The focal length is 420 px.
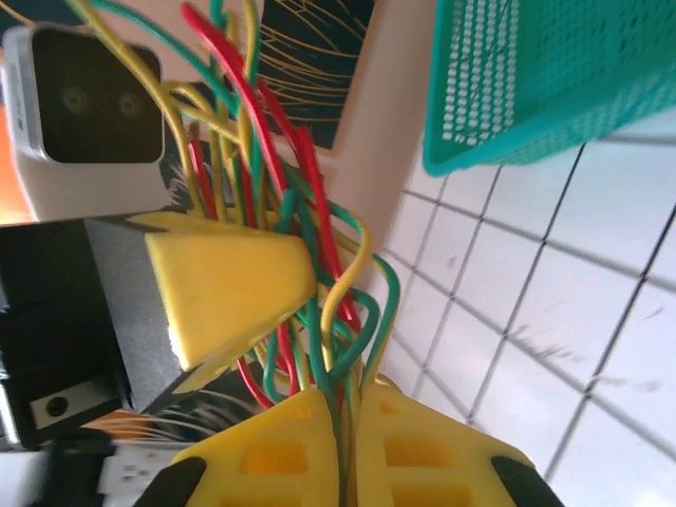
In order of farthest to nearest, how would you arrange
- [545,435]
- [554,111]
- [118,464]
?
[118,464] → [545,435] → [554,111]

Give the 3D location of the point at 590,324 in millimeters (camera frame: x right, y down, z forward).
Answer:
(206, 54, 337)

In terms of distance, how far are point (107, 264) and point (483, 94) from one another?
432mm

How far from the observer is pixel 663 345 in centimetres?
28.5

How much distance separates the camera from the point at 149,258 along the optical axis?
0.098 metres

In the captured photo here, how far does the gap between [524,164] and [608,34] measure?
0.129 m

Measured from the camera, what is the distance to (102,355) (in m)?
0.134

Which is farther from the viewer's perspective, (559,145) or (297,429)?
(559,145)

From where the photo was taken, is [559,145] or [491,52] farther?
[491,52]

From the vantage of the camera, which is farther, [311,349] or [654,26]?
[654,26]

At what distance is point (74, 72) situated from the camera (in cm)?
13.3

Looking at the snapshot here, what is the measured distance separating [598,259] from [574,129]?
0.353 ft

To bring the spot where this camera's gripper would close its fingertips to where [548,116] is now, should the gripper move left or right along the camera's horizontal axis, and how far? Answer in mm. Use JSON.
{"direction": "right", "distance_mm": 142}

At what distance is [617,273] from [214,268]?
337mm

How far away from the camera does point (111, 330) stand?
133 millimetres

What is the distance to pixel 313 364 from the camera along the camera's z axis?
0.308 ft

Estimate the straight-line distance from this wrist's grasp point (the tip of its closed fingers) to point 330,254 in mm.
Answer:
37

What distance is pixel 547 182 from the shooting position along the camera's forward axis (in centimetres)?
40.5

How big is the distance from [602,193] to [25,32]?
38.9 centimetres

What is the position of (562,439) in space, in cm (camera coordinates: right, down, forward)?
(18.5, 15.0, 34.0)

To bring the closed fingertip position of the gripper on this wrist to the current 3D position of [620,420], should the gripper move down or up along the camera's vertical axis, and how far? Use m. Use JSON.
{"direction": "down", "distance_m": 0.085}

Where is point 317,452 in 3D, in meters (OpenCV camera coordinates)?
(-0.003, 0.030, 0.065)

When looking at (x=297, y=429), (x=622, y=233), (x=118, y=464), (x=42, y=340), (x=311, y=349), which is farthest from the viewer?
(x=118, y=464)

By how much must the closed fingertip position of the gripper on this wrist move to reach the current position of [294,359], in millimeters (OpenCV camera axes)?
(-14, -7, 20)

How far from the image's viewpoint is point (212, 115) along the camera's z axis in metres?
0.117

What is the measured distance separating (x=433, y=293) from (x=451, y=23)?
31.6 cm

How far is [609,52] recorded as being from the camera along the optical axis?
36.5 cm
